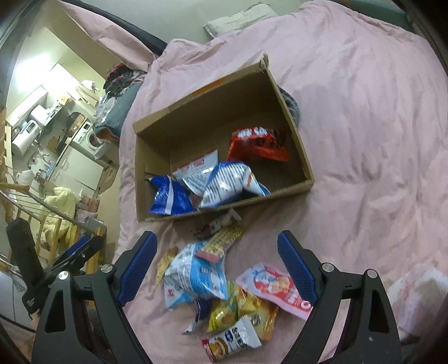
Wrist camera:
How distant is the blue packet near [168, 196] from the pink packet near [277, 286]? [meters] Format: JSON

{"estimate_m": 0.210}

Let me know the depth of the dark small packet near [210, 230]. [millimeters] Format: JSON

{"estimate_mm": 280}

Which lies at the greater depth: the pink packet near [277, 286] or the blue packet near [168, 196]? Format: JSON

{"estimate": "blue packet"}

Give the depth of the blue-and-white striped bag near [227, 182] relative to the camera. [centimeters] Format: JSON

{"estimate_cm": 21.2}

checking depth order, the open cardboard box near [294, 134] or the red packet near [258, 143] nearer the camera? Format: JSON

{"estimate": "open cardboard box"}

